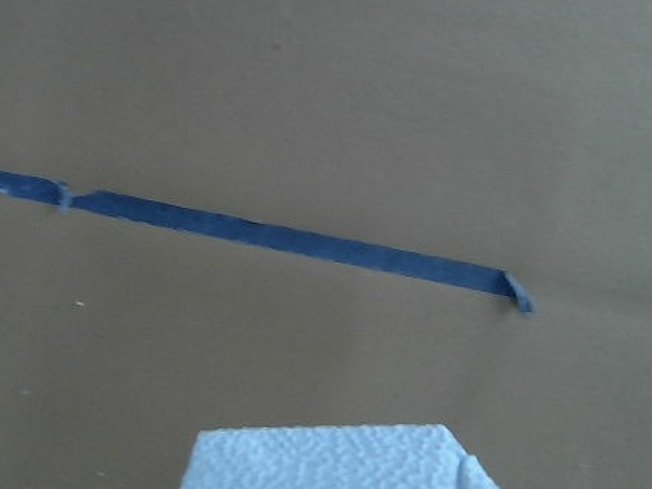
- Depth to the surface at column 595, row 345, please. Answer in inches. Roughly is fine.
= 11
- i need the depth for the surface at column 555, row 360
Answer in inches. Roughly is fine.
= 11
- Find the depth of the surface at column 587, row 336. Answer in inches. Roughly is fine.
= 11
